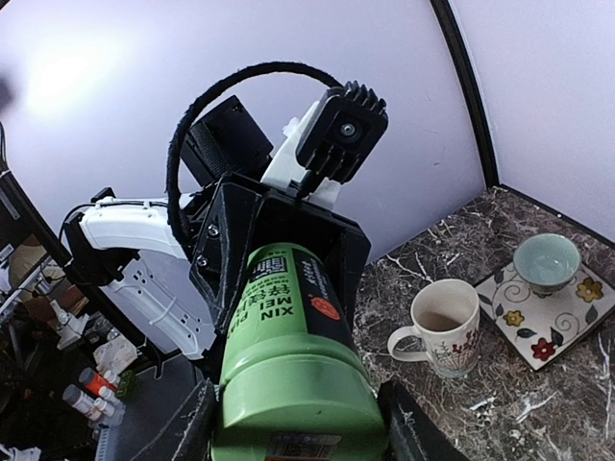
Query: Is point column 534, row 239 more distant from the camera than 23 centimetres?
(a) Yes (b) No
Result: a
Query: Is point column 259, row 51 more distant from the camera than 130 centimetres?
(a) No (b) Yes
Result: a
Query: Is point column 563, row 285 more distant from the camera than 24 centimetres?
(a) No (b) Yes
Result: b
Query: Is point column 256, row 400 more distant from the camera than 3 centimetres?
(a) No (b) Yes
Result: b
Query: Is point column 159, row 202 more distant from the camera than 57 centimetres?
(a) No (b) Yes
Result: a
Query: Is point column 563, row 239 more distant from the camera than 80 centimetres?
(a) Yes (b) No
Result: b
